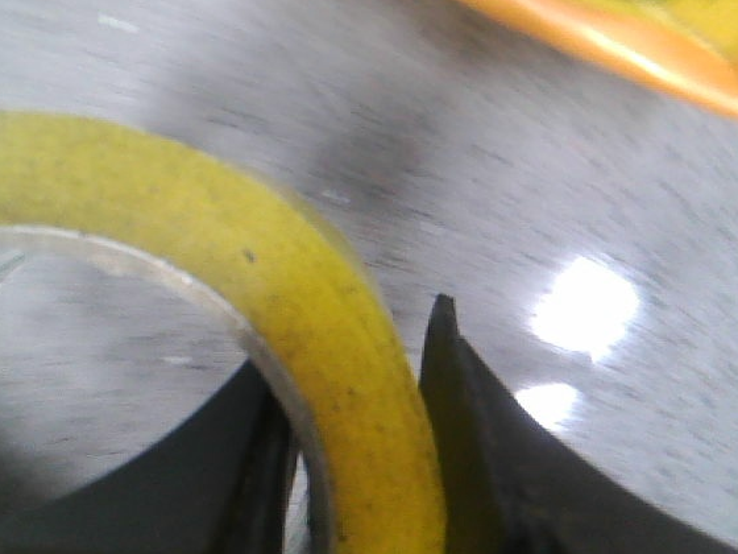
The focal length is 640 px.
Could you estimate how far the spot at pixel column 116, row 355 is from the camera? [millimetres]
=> 232
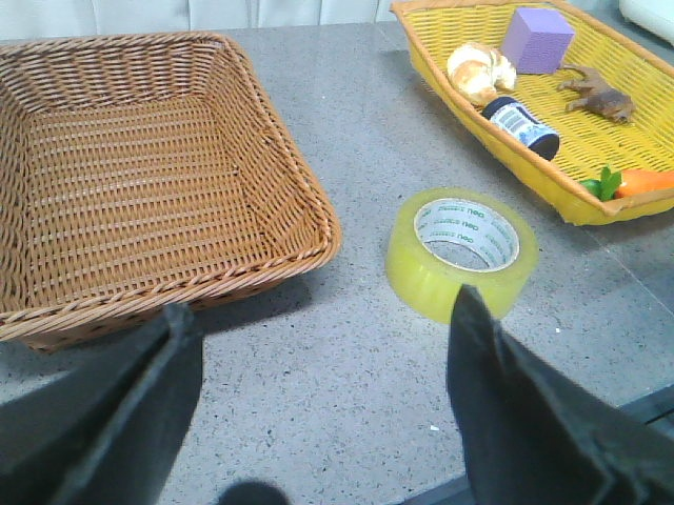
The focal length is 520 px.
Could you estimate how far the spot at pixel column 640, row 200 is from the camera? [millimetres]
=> 418
